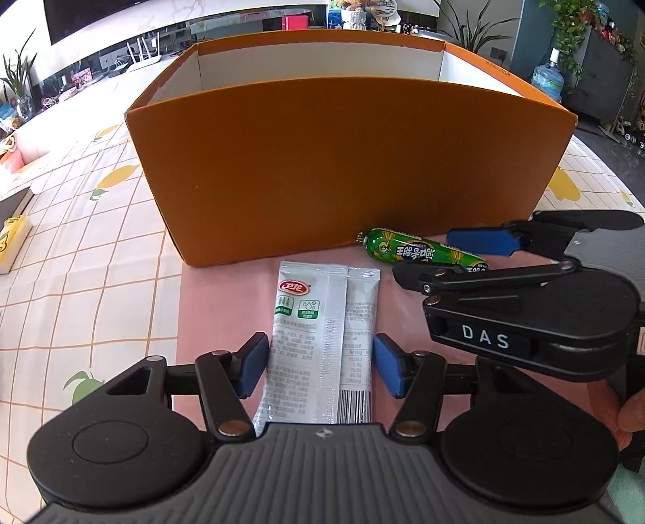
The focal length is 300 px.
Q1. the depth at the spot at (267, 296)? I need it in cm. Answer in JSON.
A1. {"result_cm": 18.2}

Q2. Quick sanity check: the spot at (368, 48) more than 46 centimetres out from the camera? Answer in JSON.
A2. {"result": false}

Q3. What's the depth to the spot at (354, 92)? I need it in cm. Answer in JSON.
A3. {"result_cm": 12.1}

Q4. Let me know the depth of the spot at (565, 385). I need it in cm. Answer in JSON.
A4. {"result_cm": 14.1}

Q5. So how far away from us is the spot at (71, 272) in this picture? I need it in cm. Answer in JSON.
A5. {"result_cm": 18.9}

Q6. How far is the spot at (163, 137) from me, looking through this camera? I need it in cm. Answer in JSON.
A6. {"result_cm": 11.7}

